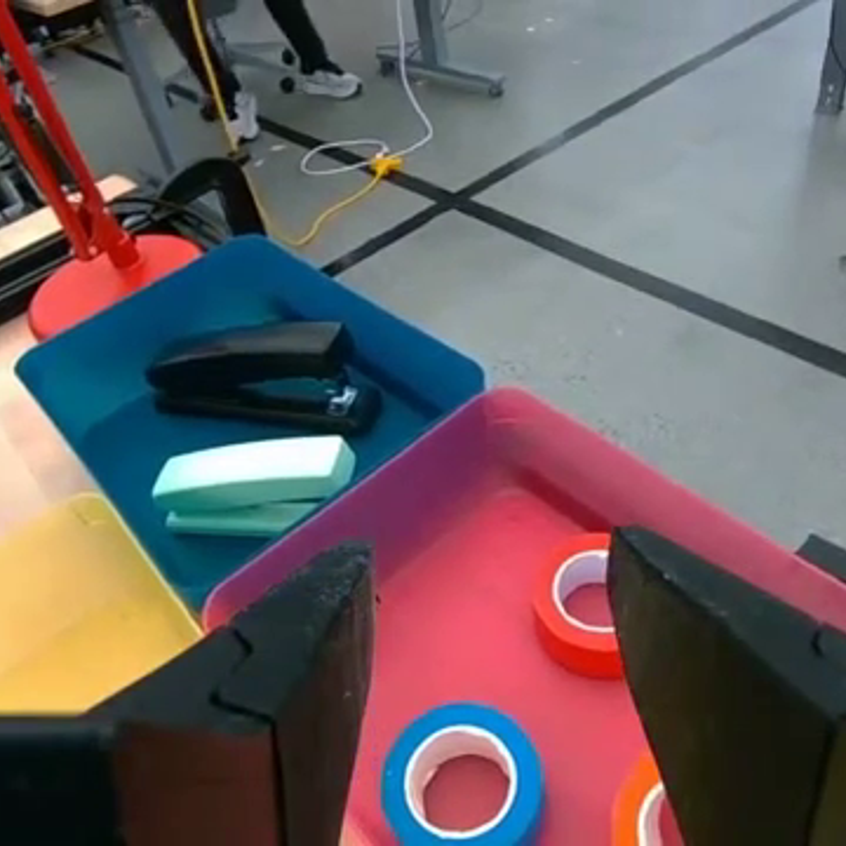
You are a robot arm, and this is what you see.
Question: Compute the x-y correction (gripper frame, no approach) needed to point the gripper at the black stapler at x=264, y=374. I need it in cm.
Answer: 10 cm to the left, 7 cm down

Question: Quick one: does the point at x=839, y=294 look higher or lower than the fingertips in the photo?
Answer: higher

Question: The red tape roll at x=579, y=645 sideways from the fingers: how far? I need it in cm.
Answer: 6 cm to the right

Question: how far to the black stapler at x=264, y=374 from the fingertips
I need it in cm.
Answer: 37 cm

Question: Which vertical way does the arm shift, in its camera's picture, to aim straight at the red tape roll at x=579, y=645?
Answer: down

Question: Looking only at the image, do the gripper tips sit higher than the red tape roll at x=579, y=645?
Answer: yes

